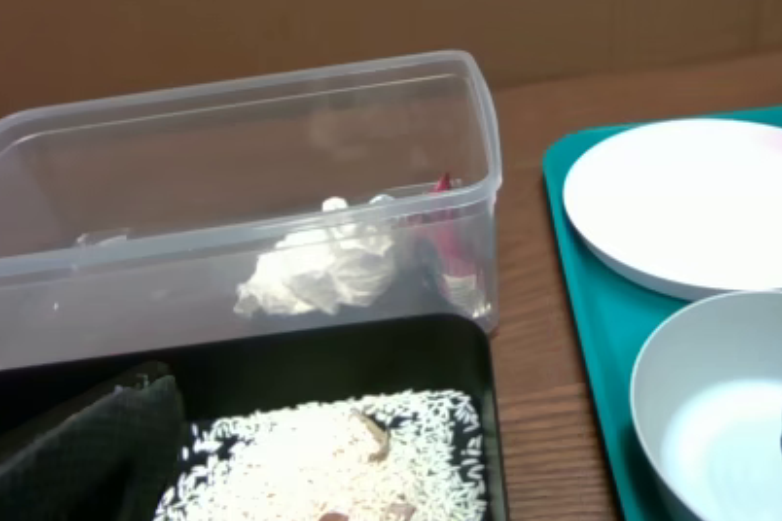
Q1. Along the approach direction, how far must the gripper still advance to reach the bowl at column 732, row 348? Tell me briefly.
A1. 140 millimeters ahead.

Q2. Along the approach direction, how far must the gripper still advance to reach the plate at column 720, row 205? Tell me briefly.
A2. 278 millimeters ahead.

Q3. Along the approach direction, how far must the gripper still advance to reach the black tray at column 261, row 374? Tell me briefly.
A3. 147 millimeters ahead.

Q4. Estimate how far the black tray sits to the left or right of the gripper tips. Tell me briefly.
A4. For the black tray: 102 millimeters to the left.

